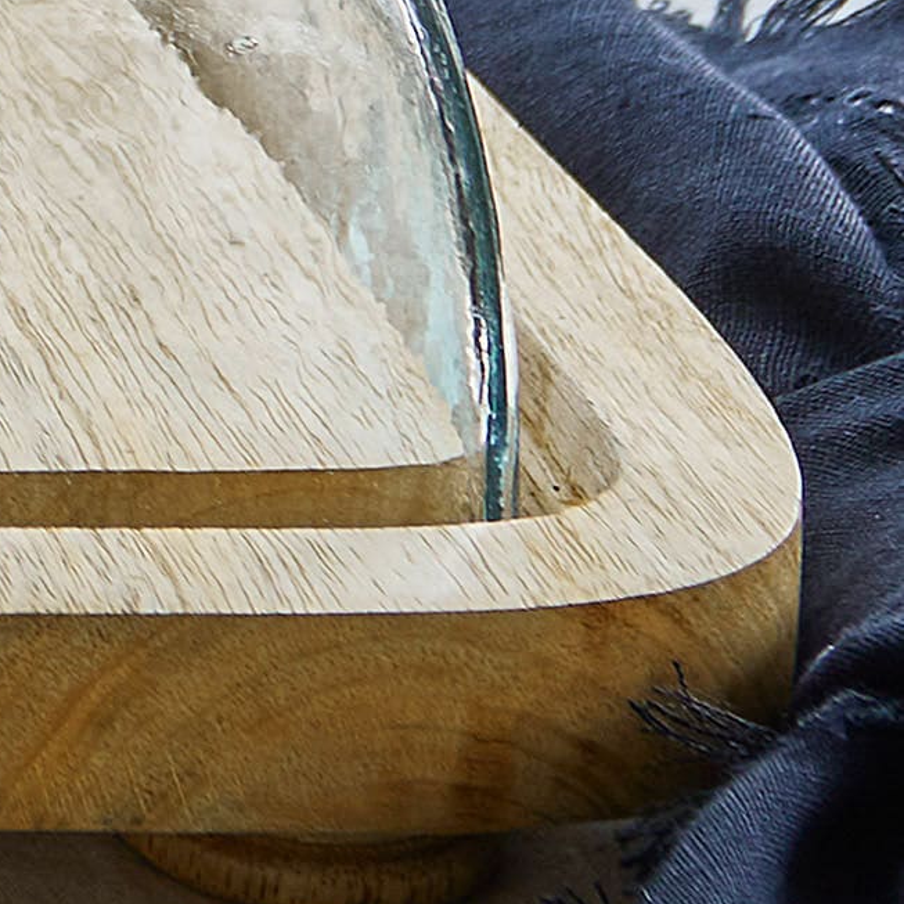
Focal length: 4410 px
Along the viewing direction, how far away is the round wooden foot near (326, 870)? About 48.5 centimetres.
Checking: how far is pixel (535, 554) from my camera right now? Close to 46.9 centimetres.
Of pixel (611, 492) and pixel (638, 62), which is a longer way from the camera? It's pixel (638, 62).
Along the viewing direction, how far away is pixel (191, 398)? Pixel (191, 398) sits about 49.0 centimetres away.
